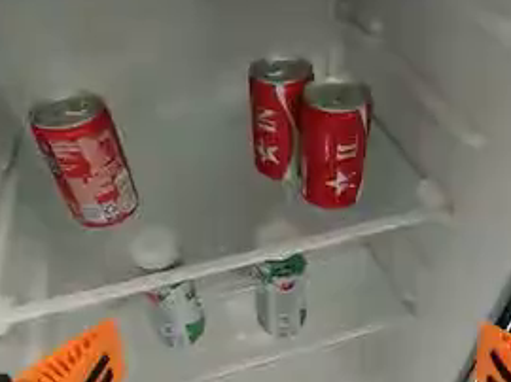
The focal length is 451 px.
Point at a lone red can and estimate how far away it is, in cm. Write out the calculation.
Location: (86, 161)
Edge pixels: (60, 101), (119, 222)
Span in pixels = √((119 - 60)² + (222 - 101)²) = 135 px
Actual span ≈ 10.6 cm
Distance from the camera = focal length × actual span / span in pixels = 451 × 10.6 / 135 = 35.4 cm
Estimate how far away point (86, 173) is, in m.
0.356
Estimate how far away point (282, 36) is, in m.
0.530
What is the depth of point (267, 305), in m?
0.480
